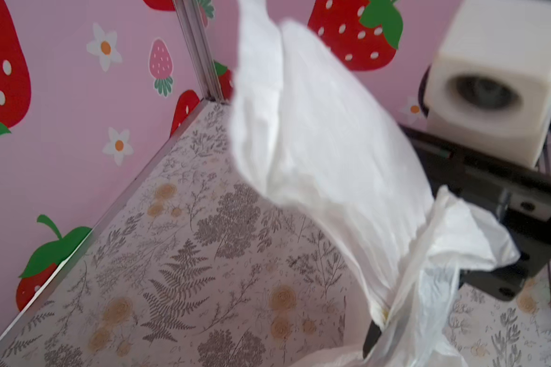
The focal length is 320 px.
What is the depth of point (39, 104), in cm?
44.4
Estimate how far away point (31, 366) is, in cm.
41.9
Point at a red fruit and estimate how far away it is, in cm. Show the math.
Location: (358, 21)
Endpoints: (314, 4), (402, 25)
Apparent size = √((402 − 314)² + (25 − 4)²) = 90 px
True size ≈ 16.0 cm
Distance from the camera = focal length × true size / apparent size = 320 × 16.0 / 90 = 56.9 cm
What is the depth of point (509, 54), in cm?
8.0
